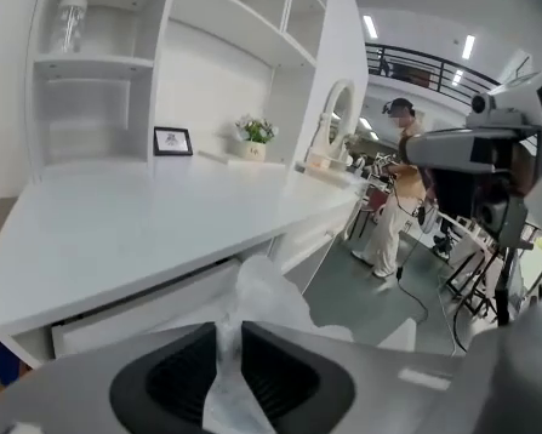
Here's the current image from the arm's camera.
Q1. At what distance from the camera does the white desk at (125, 237) appear? Answer in a sentence.
A1. In camera coordinates, the white desk at (125, 237) has a depth of 0.16 metres.

Q2. From where this photo was taken, how far away is the spot at pixel (294, 241)? Answer in a sentence.
A2. In camera coordinates, the spot at pixel (294, 241) has a depth of 0.38 metres.

Q3. Tell me the distance between the camera and the spot at pixel (230, 341). Answer in a sentence.
A3. The spot at pixel (230, 341) appears at a camera distance of 0.09 metres.

